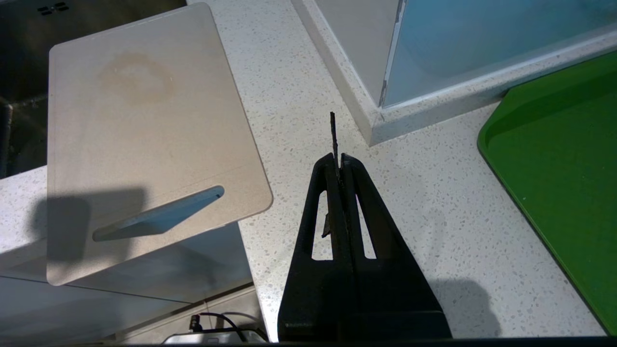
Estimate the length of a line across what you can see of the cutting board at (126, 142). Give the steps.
True size ≈ 24.8 cm
Edge pixels: (47, 169), (241, 103)
Apparent size = √((241 − 47)² + (169 − 103)²) = 205 px
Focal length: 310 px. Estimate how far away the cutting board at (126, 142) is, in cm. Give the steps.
Depth = focal length × true size ÷ apparent size = 310 × 24.8 ÷ 205 = 37.5 cm
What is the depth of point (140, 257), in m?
0.341
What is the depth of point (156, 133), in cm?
39.6
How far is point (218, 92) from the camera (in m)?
0.423
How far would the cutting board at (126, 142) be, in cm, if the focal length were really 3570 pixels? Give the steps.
Depth = focal length × true size ÷ apparent size = 3570 × 24.8 ÷ 205 = 431.9 cm
